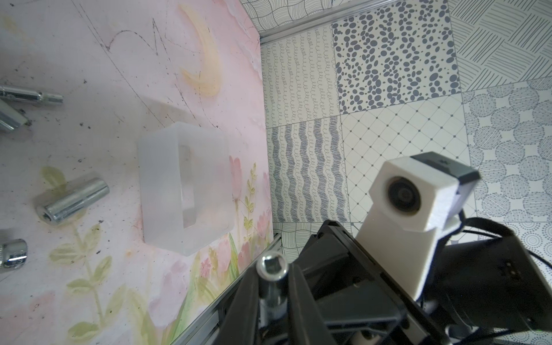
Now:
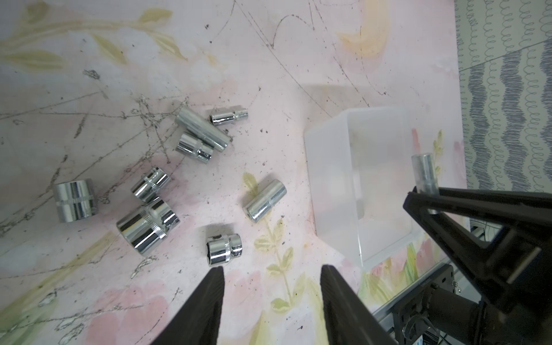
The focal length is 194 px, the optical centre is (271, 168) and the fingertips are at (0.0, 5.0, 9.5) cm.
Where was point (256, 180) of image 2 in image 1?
[65, 177]
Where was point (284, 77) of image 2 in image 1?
[119, 81]
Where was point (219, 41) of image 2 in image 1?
[28, 11]
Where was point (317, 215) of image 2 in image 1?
[146, 220]
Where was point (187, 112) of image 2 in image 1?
out of view
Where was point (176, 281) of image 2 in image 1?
out of view
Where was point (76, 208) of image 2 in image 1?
out of view
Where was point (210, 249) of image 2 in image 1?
out of view
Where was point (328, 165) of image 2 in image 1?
[161, 172]
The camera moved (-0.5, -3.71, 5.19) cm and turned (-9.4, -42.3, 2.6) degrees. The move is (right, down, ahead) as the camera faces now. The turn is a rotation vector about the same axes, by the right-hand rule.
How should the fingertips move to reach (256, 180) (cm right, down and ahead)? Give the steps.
Same point in image 1: (65, 177)
Lens distortion: small
Without the rotation = (65, 177) rotated by (9.4, 42.3, -2.6) degrees = (256, 150)
Parallax in y = 150 - 180 = -30 px
Pixels from centre = 150 - 168 = -18 px
Depth = (focal length * move down - pixels from centre * move ahead) / parallax = (194 * (-3.71) - (-18) * 5.19) / (-30) = (-719.74 - (-93.42)) / (-30) = -626.32 / (-30) = 20.9 cm
Right of the camera = (x - centre x) * depth / focal length = (256 - 271) * 20.9 / 194 = -1.6 cm
Down from the camera = (y - centre y) * depth / focal length = (180 - 168) * 20.9 / 194 = 1.3 cm
From the fingertips = (right, down, depth) - fingertips = (-1.6, 1.3, 20.9) - (0.0, 5.0, 9.5) = (-1.6, -3.7, 11.4) cm
Between the fingers? no
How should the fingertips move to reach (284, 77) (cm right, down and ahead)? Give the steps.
Same point in image 1: (119, 81)
Lens distortion: small, but non-square pixels can throw off triangulation
Estimated depth ~ 23.0 cm
Right of the camera ~ 1.5 cm
Down from the camera ~ -10.1 cm
From the fingertips = (right, down, depth) - fingertips = (1.5, -10.1, 23.0) - (0.0, 5.0, 9.5) = (1.5, -15.1, 13.5) cm
Between the fingers? no
